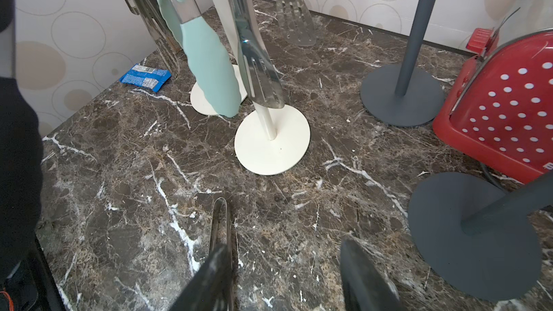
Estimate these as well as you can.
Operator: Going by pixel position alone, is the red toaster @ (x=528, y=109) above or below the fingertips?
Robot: Above.
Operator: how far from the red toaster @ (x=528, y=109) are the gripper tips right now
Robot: About 304 millimetres.
